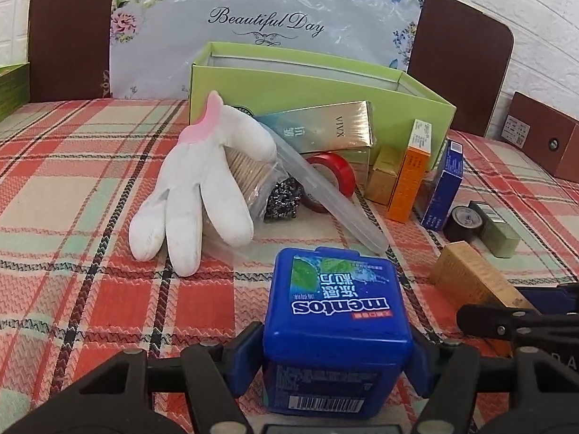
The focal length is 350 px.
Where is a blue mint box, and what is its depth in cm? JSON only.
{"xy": [337, 329], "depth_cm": 11.3}
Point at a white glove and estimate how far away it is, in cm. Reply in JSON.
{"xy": [199, 187], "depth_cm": 22.3}
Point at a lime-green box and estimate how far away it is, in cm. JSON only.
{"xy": [318, 86], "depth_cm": 30.8}
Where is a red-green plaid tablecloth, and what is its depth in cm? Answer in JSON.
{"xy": [53, 187], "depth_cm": 23.2}
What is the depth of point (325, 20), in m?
0.457
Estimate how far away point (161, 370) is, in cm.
8.6
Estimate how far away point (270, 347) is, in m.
0.112
